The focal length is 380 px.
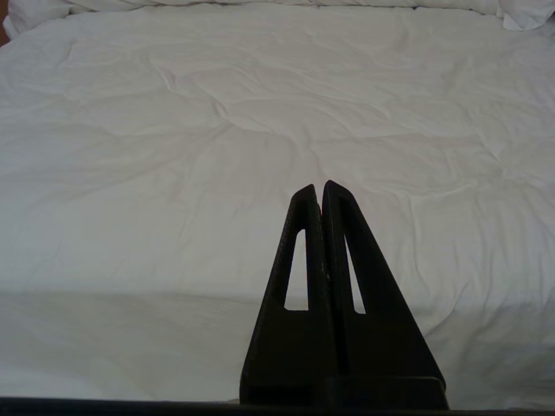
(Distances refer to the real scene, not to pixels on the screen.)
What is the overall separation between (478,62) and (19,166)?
94.0 centimetres

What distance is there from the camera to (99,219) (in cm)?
50.1

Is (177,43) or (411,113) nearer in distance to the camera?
(411,113)

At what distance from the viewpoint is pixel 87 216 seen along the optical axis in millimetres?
506

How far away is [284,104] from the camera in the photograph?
2.362 ft

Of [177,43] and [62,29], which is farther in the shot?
[62,29]

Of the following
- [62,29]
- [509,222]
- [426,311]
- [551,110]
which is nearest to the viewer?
[426,311]

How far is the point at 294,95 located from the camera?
0.753 meters

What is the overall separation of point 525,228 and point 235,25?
93.6 cm

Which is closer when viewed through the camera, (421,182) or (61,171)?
(421,182)

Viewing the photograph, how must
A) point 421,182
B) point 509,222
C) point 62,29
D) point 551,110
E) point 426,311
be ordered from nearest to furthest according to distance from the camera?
point 426,311
point 509,222
point 421,182
point 551,110
point 62,29

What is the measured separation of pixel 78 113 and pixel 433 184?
25.36 inches

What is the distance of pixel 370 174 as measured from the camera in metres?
0.549

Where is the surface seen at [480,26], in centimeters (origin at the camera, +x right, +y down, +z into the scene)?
(56.1, -50.0, 101.1)

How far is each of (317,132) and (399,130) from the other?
141 mm

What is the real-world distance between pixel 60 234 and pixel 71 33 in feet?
2.709

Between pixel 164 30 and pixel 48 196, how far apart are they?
71.0 cm

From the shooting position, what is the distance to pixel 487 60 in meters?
0.843

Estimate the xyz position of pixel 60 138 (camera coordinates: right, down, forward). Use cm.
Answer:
(-37.3, -12.0, 64.9)

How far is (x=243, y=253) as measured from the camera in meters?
0.456

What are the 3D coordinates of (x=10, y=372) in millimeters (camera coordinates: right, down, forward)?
(-387, 238, 539)

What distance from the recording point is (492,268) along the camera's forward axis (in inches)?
16.90

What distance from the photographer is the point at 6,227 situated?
1.644ft
